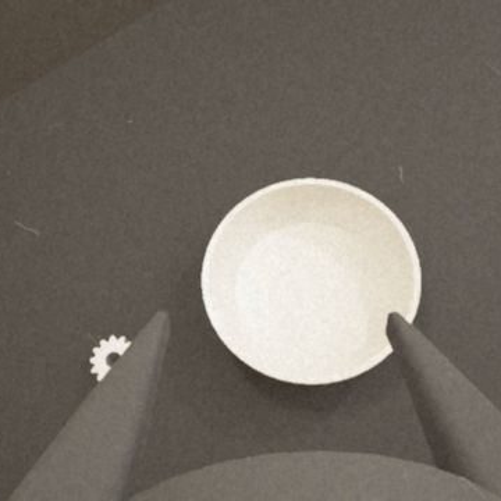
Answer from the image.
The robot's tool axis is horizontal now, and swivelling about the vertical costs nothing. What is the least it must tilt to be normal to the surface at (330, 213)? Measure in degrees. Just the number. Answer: 33
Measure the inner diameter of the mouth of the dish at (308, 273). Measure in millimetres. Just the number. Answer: 95
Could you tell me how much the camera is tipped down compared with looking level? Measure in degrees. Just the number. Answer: 67
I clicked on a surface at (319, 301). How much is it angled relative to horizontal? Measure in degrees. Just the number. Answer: 0
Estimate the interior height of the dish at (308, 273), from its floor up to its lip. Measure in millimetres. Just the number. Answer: 25
